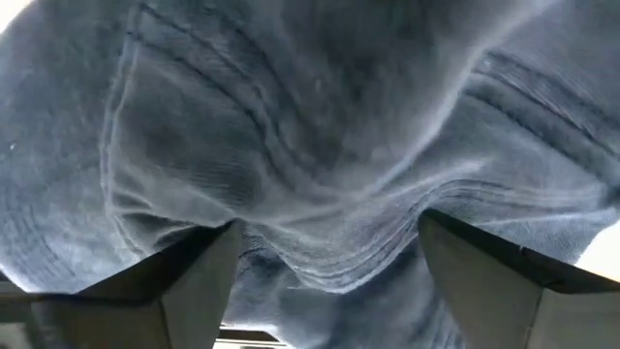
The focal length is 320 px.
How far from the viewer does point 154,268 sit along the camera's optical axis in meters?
0.065

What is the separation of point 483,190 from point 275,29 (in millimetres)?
78

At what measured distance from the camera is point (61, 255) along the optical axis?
0.106 metres

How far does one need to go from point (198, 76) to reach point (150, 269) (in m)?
0.046

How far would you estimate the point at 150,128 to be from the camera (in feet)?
0.268

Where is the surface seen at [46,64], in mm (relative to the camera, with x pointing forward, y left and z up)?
(80, 67, 28)

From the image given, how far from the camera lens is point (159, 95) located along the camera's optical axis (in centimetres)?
7.9

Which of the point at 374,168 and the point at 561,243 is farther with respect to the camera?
the point at 561,243

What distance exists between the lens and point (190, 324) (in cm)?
6.9

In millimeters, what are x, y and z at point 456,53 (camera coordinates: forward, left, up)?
(74, -35, 29)

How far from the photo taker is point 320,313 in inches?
4.76

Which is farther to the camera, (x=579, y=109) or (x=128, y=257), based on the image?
(x=128, y=257)

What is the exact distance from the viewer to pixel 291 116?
82 mm

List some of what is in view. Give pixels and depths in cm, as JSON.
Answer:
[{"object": "cloth", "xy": [320, 145], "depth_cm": 8.4}]

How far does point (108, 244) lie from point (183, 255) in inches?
1.96

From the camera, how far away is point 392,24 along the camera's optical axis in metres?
0.071

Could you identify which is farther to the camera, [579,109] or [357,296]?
[357,296]

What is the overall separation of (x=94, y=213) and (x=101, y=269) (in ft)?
0.080
